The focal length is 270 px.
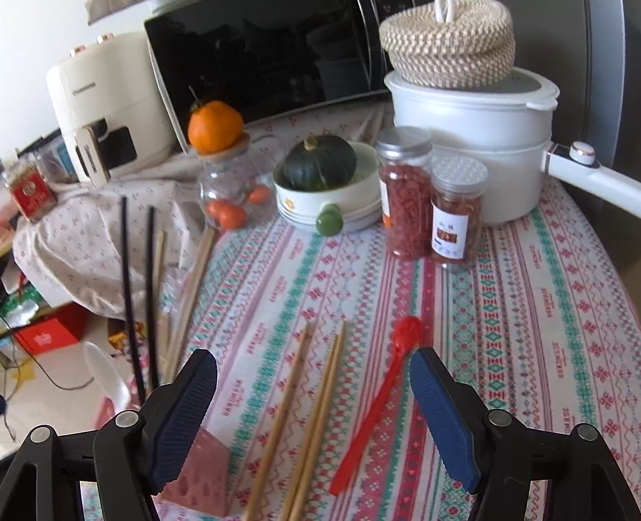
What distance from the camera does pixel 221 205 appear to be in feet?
1.591

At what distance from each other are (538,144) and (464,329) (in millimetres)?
239

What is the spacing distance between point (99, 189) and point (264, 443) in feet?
1.872

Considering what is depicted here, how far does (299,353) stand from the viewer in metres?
0.310

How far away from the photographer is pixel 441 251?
1.116 feet

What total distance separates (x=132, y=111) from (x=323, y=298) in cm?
50.1

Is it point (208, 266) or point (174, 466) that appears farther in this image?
point (208, 266)

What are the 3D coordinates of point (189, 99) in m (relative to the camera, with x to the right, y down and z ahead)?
(-0.213, -0.266, 0.452)

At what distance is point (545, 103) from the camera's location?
0.253m

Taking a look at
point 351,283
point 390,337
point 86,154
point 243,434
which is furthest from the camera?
point 86,154

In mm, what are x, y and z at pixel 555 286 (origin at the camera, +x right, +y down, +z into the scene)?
(271, 29, 299)

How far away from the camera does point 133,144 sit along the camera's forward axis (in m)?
0.516

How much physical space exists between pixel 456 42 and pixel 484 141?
11.3 centimetres

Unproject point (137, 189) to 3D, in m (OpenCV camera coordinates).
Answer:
(-0.346, -0.136, 0.530)

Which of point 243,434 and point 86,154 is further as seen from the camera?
point 86,154

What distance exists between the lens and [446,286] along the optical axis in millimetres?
339

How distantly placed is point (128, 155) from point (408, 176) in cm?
51.8

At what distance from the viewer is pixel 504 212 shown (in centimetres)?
36.6

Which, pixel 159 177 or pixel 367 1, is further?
pixel 159 177

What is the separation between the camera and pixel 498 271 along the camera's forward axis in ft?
1.108

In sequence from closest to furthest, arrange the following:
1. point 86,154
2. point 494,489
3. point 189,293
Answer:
point 494,489, point 189,293, point 86,154

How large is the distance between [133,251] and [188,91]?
33.2cm

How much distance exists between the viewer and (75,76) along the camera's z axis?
1.278ft
